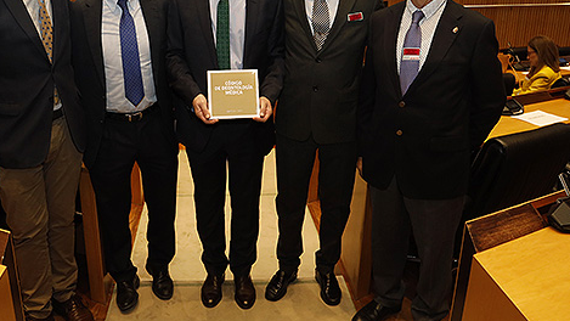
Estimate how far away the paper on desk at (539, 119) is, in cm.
292.6
